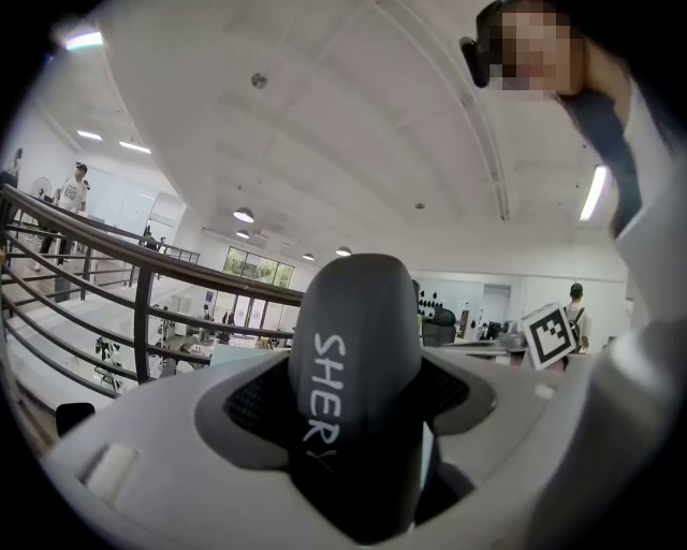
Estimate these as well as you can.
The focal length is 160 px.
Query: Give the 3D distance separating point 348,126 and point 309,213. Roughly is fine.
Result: Roughly 3.1 metres in a straight line.
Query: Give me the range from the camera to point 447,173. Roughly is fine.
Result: The depth is 2.4 metres.
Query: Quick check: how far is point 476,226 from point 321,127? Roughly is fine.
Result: That's roughly 3.8 metres.
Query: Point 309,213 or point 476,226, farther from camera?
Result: point 309,213
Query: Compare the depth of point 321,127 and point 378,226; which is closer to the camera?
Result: Point 321,127 is in front.
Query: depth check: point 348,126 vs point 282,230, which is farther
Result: That would be point 282,230.
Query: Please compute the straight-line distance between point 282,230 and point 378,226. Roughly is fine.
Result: Roughly 3.6 metres in a straight line.
